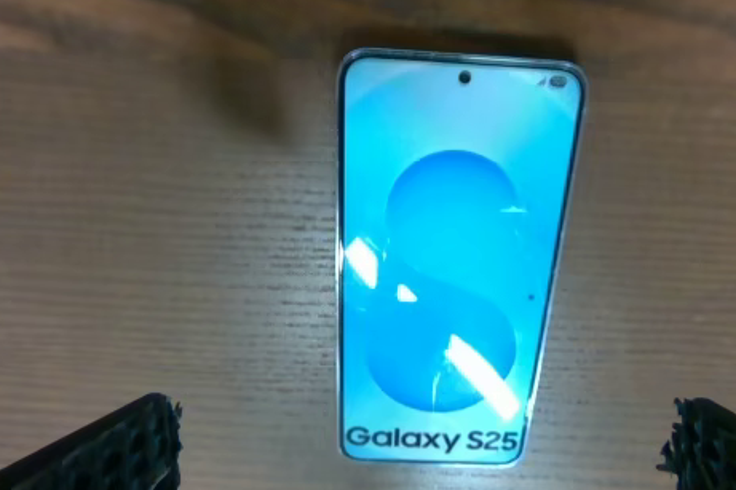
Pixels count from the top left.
<question>How far laterally do the gripper fingers have to travel to be aligned with the phone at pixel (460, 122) in meters?</question>
<answer>0.011 meters right</answer>
<question>How much farther forward along the tool axis is the phone than the fingertips in meters?</question>
<answer>0.076 meters</answer>
<question>In the tool frame, what's the up-or-down component of the offset to the phone from the tool axis in meters?</question>
<answer>0.039 meters up</answer>
